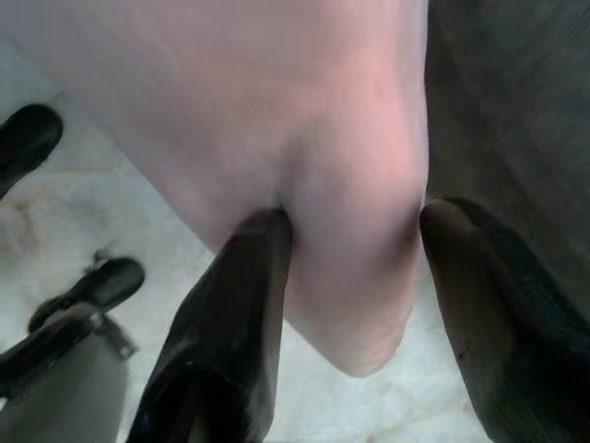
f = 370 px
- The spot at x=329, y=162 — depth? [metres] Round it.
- 0.08 m
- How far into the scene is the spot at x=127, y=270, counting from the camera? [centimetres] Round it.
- 62 cm
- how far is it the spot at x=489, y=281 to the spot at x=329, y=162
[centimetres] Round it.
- 4 cm
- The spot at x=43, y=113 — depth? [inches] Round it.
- 22 in
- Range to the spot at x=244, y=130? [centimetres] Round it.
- 8 cm
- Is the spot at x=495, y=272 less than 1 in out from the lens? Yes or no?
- no
